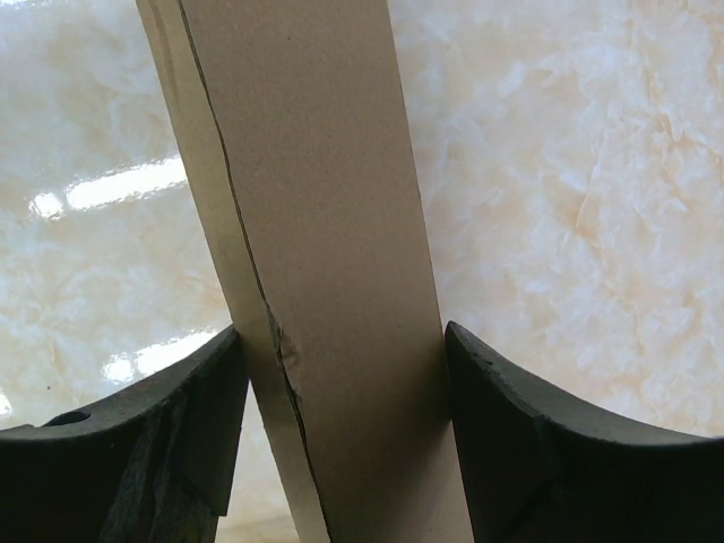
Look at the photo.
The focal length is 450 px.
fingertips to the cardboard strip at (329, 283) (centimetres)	4.0
